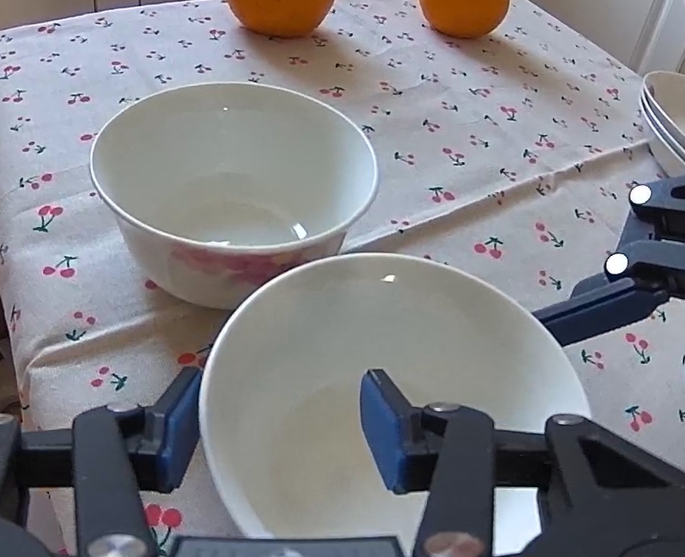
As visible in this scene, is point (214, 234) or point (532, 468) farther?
point (214, 234)

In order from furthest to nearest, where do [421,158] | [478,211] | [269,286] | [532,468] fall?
[421,158]
[478,211]
[269,286]
[532,468]

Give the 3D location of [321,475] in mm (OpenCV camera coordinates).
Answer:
(-6, 59, 166)

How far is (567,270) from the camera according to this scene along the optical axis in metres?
0.279

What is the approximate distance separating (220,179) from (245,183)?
12mm

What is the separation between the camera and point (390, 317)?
184 millimetres

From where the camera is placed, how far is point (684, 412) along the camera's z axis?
8.95 inches

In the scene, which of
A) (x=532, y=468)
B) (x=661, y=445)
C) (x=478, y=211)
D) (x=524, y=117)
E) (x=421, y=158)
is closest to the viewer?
(x=532, y=468)

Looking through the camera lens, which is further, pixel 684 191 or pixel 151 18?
pixel 151 18

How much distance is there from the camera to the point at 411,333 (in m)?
0.185

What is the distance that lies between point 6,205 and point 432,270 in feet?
0.657

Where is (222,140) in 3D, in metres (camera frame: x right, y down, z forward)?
(-0.053, -0.061, 0.244)

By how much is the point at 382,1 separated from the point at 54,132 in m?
0.335

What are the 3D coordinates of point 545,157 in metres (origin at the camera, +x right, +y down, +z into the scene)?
(0.132, -0.076, 0.348)

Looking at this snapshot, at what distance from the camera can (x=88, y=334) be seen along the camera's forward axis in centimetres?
20.1

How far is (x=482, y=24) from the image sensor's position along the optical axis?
0.440 m

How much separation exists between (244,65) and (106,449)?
1.056 feet

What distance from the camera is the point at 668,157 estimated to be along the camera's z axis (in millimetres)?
343

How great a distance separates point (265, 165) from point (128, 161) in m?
0.065

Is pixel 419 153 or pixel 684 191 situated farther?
pixel 419 153

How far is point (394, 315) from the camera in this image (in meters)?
0.184

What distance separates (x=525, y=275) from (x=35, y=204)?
0.781 feet

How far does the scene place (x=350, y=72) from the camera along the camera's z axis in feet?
1.228
